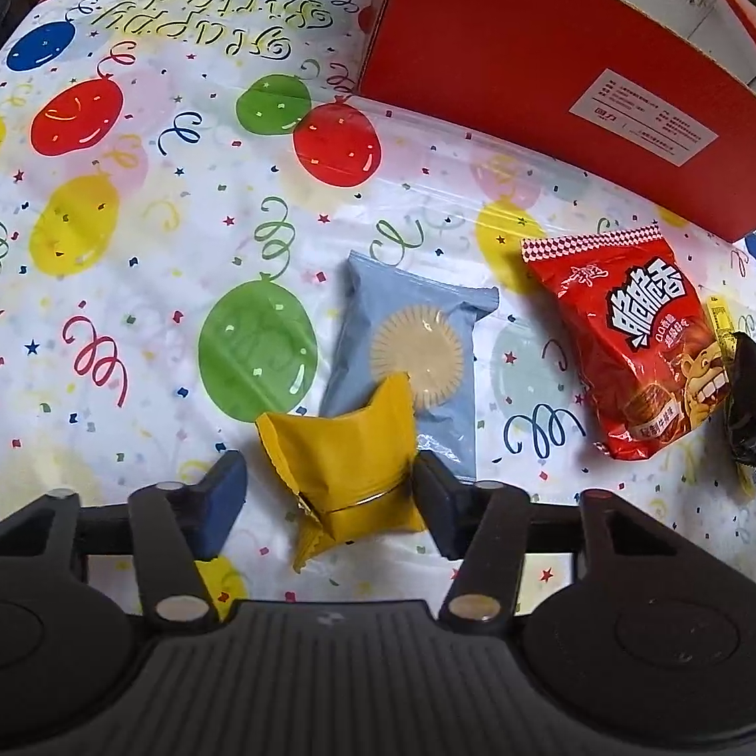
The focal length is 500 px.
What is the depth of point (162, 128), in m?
0.207
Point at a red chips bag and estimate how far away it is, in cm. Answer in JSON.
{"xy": [651, 360], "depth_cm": 17.8}
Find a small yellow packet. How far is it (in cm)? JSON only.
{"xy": [347, 465], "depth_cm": 14.4}
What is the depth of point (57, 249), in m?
0.181
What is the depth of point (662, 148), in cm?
20.8
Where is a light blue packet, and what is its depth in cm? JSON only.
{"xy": [406, 321], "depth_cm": 17.7}
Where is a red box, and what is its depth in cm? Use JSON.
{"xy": [547, 26], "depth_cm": 16.3}
